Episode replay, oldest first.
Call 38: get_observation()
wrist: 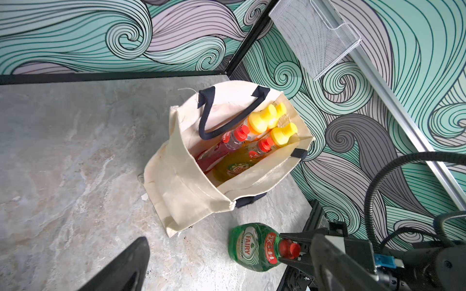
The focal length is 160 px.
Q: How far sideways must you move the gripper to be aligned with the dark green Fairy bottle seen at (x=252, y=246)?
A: 5.0 cm to the right
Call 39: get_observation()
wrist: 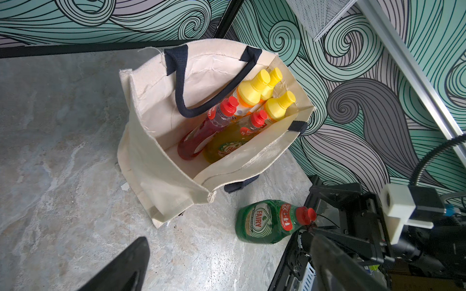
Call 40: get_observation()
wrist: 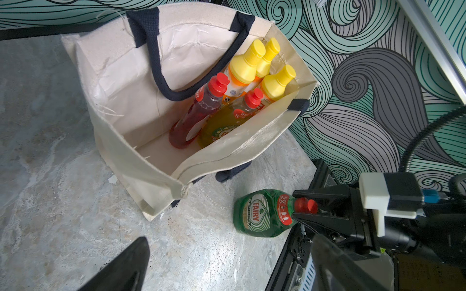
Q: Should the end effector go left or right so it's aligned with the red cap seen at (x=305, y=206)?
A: right
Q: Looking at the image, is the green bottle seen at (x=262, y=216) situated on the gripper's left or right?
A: right
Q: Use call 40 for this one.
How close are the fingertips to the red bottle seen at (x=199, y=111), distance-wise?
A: 23.0 cm
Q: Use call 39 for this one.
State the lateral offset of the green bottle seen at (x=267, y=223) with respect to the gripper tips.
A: 8.2 cm to the right
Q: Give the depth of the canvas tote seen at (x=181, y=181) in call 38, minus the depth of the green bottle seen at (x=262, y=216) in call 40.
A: -9.2 cm
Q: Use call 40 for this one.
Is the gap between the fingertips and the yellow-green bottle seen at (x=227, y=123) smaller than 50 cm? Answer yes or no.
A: yes
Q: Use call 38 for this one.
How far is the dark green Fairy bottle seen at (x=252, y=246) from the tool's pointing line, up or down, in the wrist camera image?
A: 25.5 cm down
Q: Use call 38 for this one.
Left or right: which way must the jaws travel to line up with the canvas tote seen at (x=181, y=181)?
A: left
